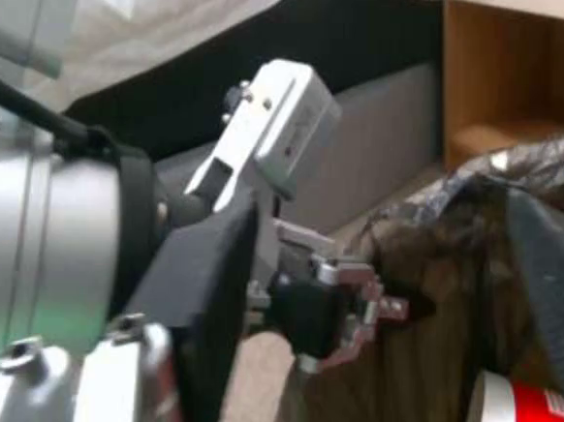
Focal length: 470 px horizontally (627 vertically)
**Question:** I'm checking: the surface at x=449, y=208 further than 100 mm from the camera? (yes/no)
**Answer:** yes

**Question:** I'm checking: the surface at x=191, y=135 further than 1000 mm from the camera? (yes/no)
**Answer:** no

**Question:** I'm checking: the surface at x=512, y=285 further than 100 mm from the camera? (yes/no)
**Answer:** yes

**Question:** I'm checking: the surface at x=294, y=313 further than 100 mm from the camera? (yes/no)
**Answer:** yes

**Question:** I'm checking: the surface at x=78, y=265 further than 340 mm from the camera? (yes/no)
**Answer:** no

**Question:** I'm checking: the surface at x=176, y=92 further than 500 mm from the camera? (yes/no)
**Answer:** yes

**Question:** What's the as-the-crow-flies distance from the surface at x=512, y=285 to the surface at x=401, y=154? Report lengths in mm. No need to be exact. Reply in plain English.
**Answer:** The estimated distance from the surface at x=401, y=154 to the surface at x=512, y=285 is 683 mm.

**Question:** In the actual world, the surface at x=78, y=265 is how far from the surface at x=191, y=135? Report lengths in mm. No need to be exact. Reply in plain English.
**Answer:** The real-world distance between the surface at x=78, y=265 and the surface at x=191, y=135 is approximately 581 mm.

